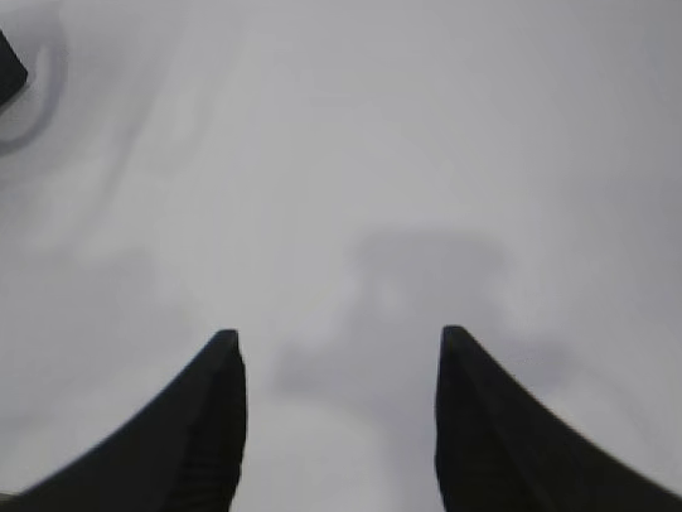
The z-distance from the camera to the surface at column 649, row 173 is 49.8 cm.
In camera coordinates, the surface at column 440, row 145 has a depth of 50.0 cm.
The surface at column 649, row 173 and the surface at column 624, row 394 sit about 20.2 cm from each other.
